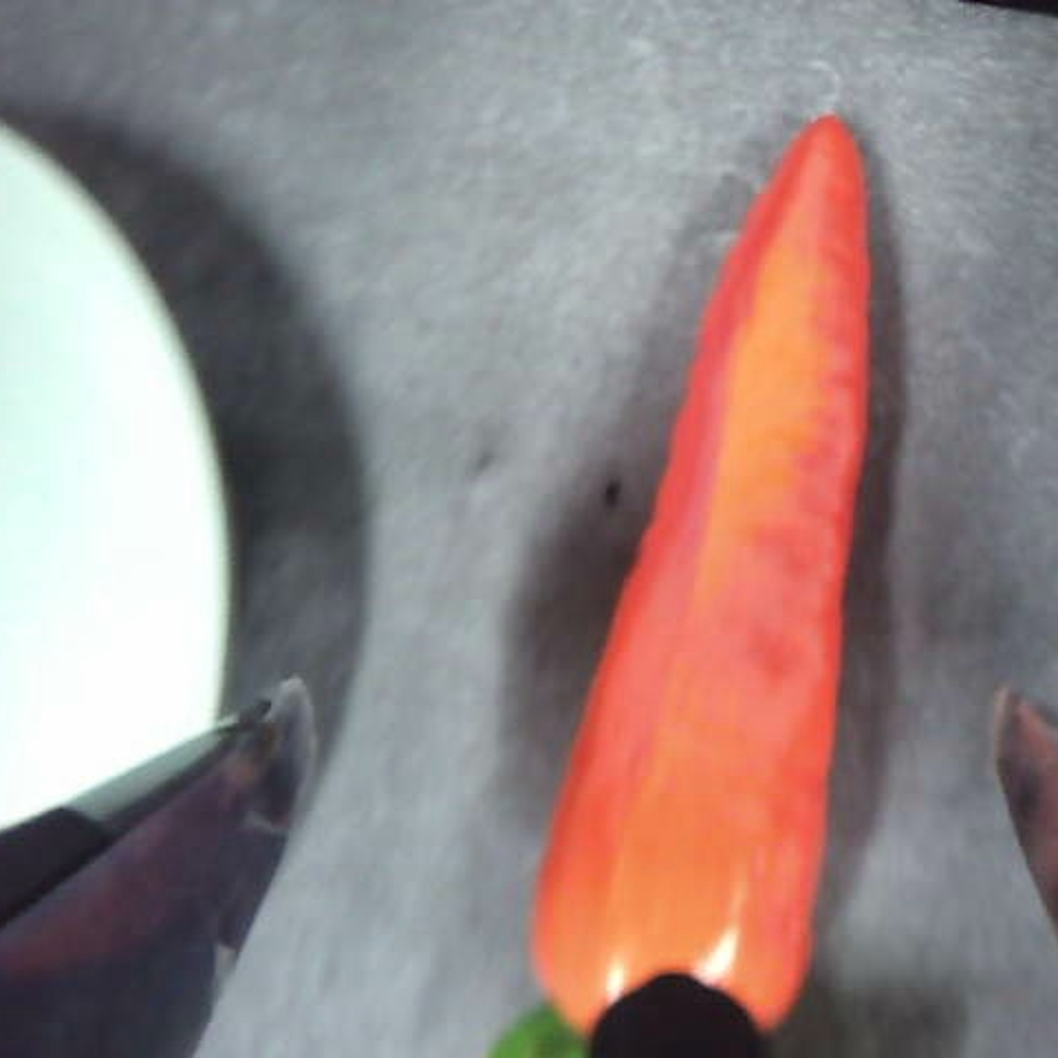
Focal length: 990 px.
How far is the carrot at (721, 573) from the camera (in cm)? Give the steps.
Actual size ≈ 12.4 cm
Edge pixels: (666, 973), (778, 166)
Size in pixels = √((778 − 666)² + (973 − 166)²) = 815 px
Distance = focal length × actual size ÷ size in pixels = 990 × 12.4 ÷ 815 = 15.1 cm
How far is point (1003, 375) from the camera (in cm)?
16.5
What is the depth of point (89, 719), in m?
0.177
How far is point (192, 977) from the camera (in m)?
0.104
